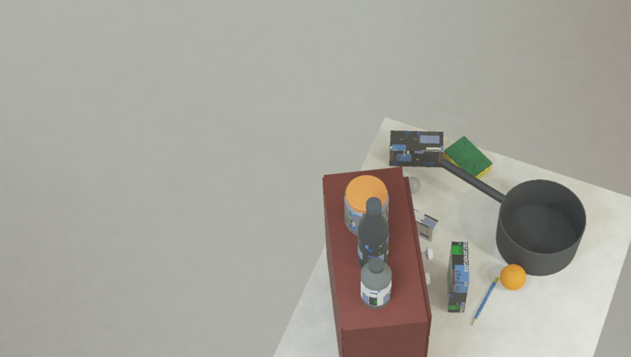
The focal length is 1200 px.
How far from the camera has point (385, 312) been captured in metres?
2.382

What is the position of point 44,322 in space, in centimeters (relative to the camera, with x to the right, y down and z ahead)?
(-80.9, 43.0, 357.9)

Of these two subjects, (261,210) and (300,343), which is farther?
(261,210)

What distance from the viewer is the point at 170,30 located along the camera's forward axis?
4.129m

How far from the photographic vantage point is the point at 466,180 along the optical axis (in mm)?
2809

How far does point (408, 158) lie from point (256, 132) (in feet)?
3.447

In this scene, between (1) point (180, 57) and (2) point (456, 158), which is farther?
(1) point (180, 57)

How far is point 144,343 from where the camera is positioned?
11.588ft

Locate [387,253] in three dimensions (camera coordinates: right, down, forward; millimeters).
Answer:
(144, 151, 2398)

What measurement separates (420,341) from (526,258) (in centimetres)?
42.8

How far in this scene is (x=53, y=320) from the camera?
11.750 feet

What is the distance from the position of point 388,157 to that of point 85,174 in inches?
49.17

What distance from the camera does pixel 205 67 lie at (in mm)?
4044

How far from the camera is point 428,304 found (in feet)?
7.881

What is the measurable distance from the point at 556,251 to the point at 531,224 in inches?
3.58

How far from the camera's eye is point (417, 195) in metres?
2.937

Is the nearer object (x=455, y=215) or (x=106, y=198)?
(x=455, y=215)
